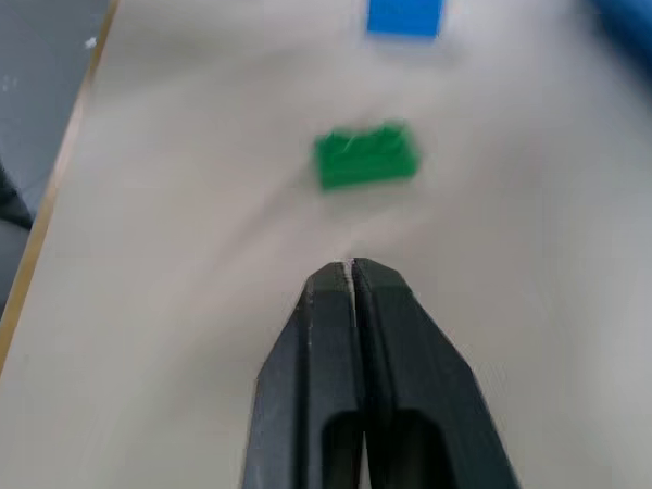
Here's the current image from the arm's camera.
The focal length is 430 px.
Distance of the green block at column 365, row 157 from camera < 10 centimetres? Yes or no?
No.
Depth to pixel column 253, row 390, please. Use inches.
3.9 inches.
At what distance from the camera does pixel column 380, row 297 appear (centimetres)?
7.4 centimetres.
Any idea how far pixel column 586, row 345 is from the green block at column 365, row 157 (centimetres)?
7.9 centimetres.
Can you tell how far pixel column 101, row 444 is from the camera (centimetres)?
9.8 centimetres.
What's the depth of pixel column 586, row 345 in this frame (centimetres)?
10.5 centimetres.
